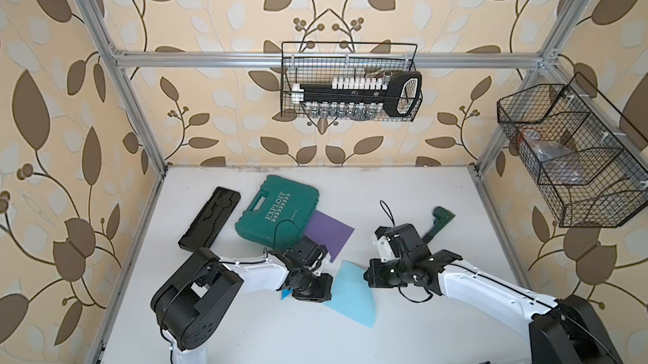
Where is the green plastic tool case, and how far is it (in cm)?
(279, 215), 102.9 cm
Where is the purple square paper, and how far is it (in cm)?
(324, 229), 109.5 cm
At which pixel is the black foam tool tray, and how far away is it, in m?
(204, 231), 1.037 m
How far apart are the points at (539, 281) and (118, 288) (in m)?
1.230
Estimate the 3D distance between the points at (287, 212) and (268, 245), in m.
0.118
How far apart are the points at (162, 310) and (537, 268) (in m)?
1.022
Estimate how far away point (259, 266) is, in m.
0.608
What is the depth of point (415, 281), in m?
0.656
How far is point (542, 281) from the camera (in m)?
0.957
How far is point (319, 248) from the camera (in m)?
0.780
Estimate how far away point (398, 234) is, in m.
0.700
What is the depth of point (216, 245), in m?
1.029
